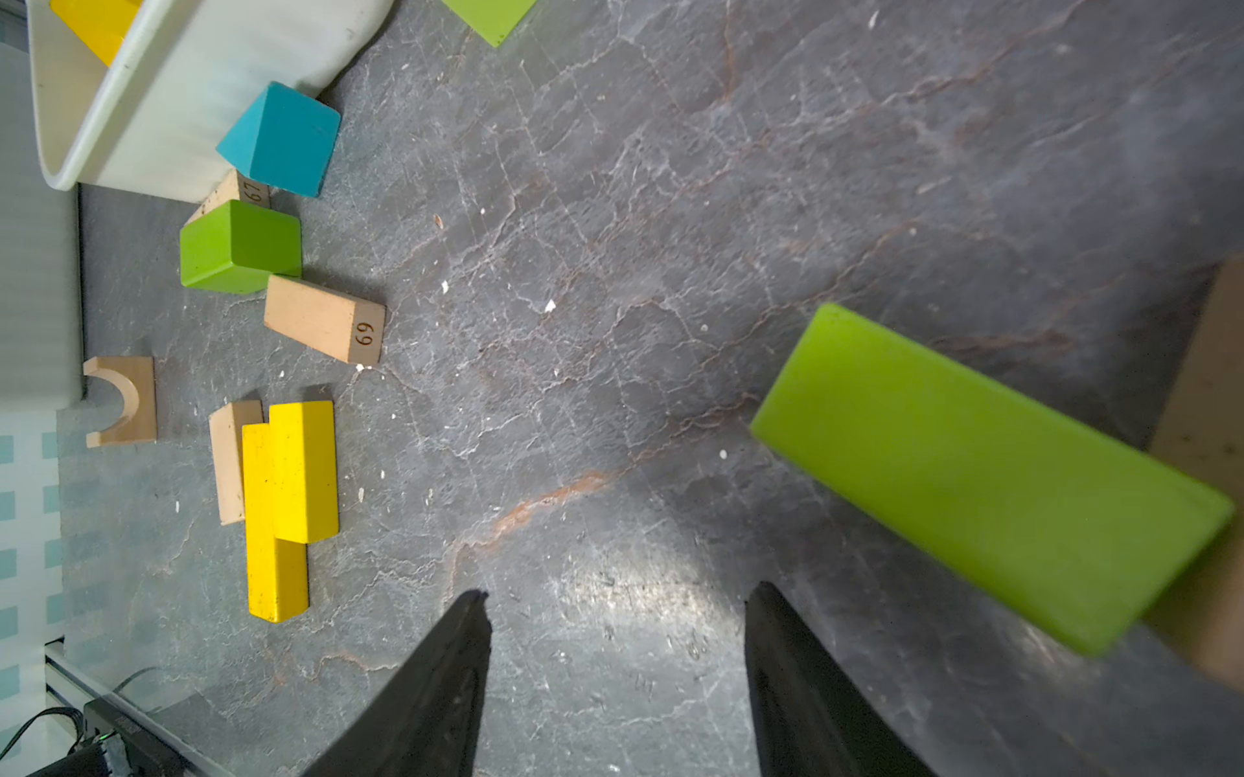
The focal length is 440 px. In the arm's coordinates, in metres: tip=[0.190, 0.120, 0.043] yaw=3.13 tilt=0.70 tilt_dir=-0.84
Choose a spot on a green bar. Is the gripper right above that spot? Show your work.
Green bar: at (989, 471)
Going straight down, the gripper lands at: (676, 566)
Error right in the picture ≈ 0.065 m
Error up in the picture ≈ 0.036 m
Picture right, in the arm's axes = (cos(yaw), sin(yaw)) = (cos(3.13), sin(3.13)) = (-1.000, 0.012)
Picture up, in the arm's axes = (-sin(yaw), cos(yaw)) = (-0.012, -1.000)
Move = error right × picture right + error up × picture up = 0.065 × (-1.000, 0.012) + 0.036 × (-0.012, -1.000) = (-0.065, -0.035) m
Target = tip + move = (0.190, 0.120) + (-0.065, -0.035) = (0.125, 0.085) m
Length of the move = √((-0.065)² + (-0.035)²) = 0.074 m
Lined up (within 0.02 m)? 0.074 ≥ 0.02, so no
